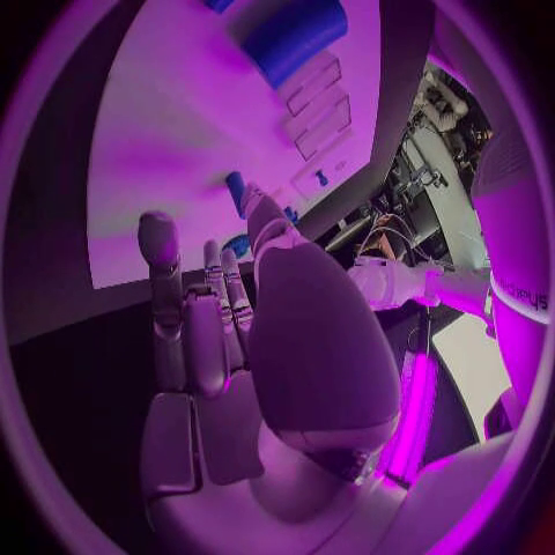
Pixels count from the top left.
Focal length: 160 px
depth at the spot at (169, 132) (inches):
3.0
larger camera distance the spot at (380, 186) or the spot at (304, 180):
spot at (380, 186)
deeper object, the spot at (353, 124) vs the spot at (408, 283):
spot at (408, 283)
the spot at (170, 121) range from camera (inches):
2.8
camera range to the spot at (164, 158) (inches):
3.6
